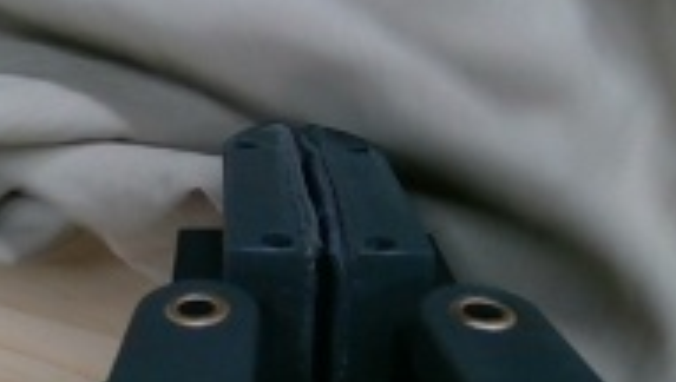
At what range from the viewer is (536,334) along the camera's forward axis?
0.07 metres

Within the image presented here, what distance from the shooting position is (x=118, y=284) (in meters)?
0.17

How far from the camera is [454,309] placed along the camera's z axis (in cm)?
7.8

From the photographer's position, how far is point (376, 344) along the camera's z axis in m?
0.09

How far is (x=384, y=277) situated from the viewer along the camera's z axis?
0.08m
